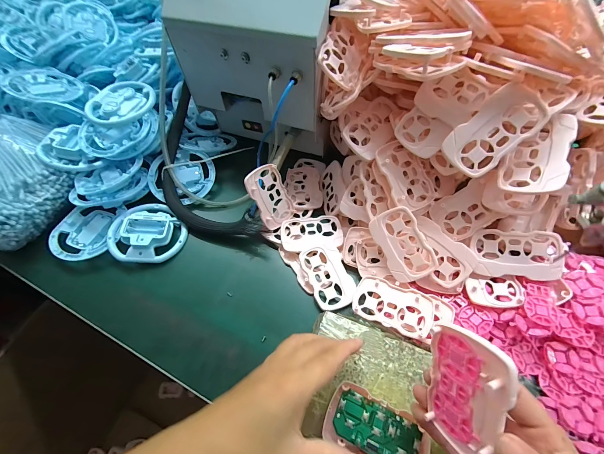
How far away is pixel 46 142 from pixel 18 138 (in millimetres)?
75

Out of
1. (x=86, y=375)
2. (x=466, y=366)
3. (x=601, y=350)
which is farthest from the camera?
(x=86, y=375)

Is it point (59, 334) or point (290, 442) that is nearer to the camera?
point (290, 442)

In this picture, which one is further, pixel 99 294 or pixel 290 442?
pixel 99 294

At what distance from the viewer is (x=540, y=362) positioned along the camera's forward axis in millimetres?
288

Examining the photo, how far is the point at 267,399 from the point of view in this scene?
184mm

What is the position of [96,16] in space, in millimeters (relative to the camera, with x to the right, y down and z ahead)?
(-490, -501, 635)

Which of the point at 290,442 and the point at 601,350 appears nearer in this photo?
the point at 290,442

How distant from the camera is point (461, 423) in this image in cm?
18.2

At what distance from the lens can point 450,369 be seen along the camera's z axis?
18.6cm

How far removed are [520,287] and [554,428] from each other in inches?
6.24

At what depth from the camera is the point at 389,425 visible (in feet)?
0.776

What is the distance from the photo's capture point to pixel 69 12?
620 mm

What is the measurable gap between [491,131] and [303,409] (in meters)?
0.305

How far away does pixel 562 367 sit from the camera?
27.9 cm

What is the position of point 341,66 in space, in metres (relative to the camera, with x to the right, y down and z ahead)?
(0.047, -0.189, 0.314)

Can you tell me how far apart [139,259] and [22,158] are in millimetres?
269

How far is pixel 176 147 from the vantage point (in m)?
0.462

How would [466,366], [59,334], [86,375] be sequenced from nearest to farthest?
[466,366], [59,334], [86,375]

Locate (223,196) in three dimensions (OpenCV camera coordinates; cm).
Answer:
(-14.2, -5.6, 48.2)

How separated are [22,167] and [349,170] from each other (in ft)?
1.678

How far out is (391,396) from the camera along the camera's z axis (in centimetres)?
26.3

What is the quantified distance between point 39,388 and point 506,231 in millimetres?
1042
